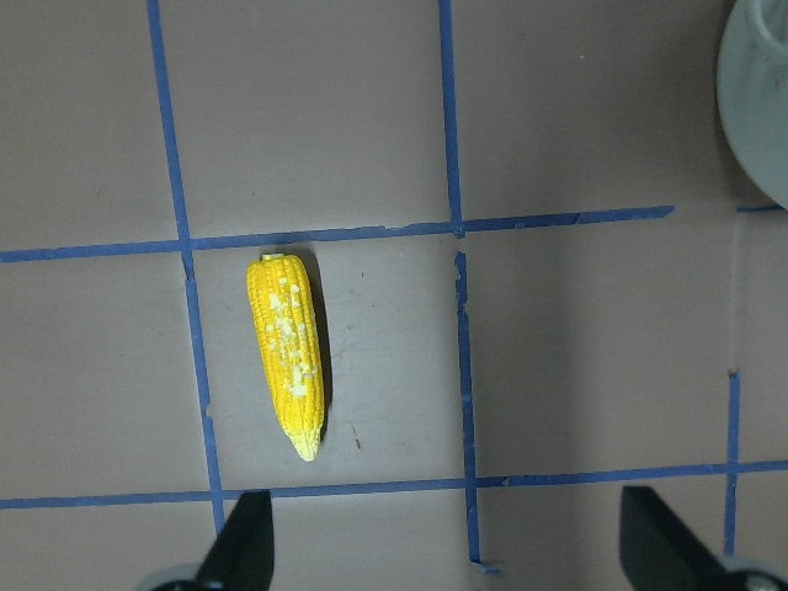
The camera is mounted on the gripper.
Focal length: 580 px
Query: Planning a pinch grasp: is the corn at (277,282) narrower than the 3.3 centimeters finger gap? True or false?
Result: false
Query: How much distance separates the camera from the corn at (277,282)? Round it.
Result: 18 inches
